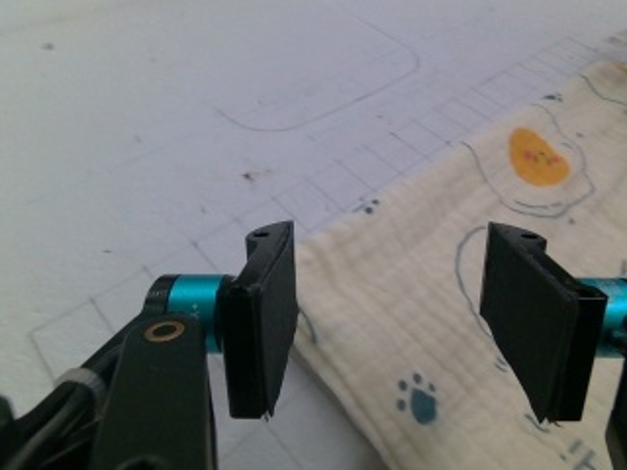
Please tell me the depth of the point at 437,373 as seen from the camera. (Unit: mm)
143 mm.
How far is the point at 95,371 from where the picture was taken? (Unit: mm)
66 mm.
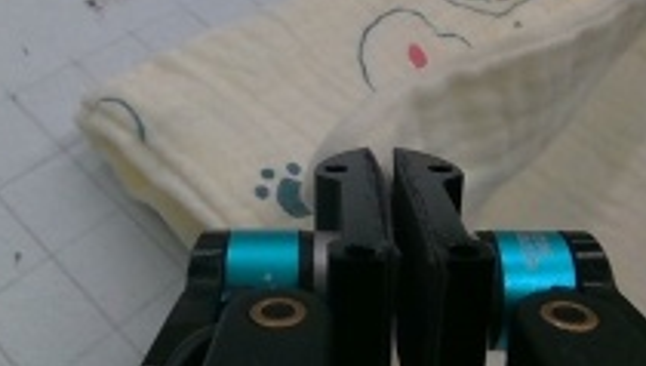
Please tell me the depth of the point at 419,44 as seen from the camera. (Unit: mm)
208 mm.
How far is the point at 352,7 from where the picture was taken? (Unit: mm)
214 mm.
